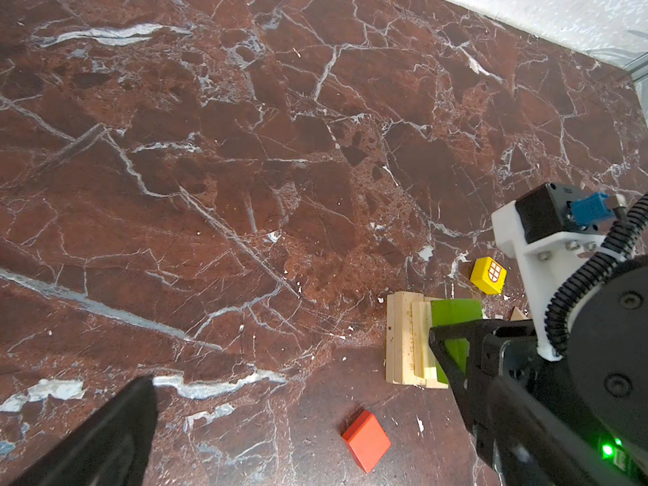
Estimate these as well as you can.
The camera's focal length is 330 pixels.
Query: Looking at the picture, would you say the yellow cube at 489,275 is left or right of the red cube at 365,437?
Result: right
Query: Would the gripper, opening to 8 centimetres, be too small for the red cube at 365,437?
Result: no
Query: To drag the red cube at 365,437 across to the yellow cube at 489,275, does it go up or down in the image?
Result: up
